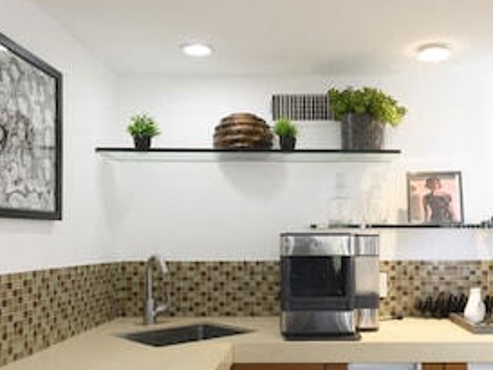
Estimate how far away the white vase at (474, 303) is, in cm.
227.5
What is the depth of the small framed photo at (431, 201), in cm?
254.3
